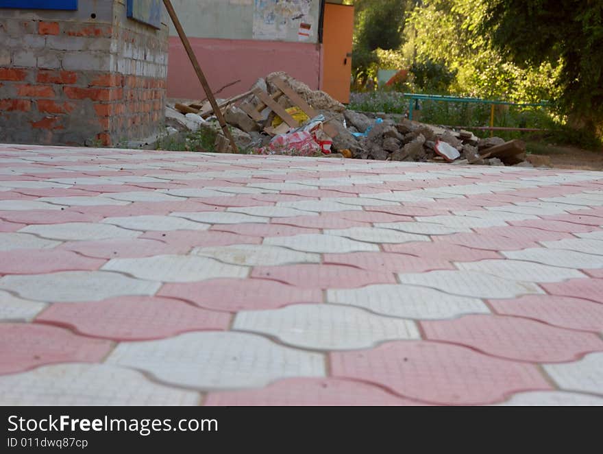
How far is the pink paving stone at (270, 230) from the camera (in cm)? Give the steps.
Endpoints: (210, 230), (317, 230)
Real size ≈ 38.5 cm
Size in pixels = 317 - 210 = 107 px
Focal length ≈ 770 px
Distance = focal length × real size / size in pixels = 770 × 38.5 / 107 = 277.1 cm
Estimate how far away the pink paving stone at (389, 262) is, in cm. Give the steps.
Endpoints: (325, 257), (453, 268)
Real size ≈ 38.6 cm
Size in pixels = √((453 - 325)² + (268 - 257)²) = 128 px
Distance = focal length × real size / size in pixels = 770 × 38.6 / 128 = 232.2 cm
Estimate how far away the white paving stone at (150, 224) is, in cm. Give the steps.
Endpoints: (106, 222), (204, 223)
Real size ≈ 35.4 cm
Size in pixels = √((204 - 106)² + (223 - 222)²) = 98 px
Distance = focal length × real size / size in pixels = 770 × 35.4 / 98 = 278.1 cm
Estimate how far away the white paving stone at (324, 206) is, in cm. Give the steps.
Endpoints: (278, 205), (359, 205)
Real size ≈ 36.1 cm
Size in pixels = 359 - 278 = 81 px
Distance = focal length × real size / size in pixels = 770 × 36.1 / 81 = 343.2 cm
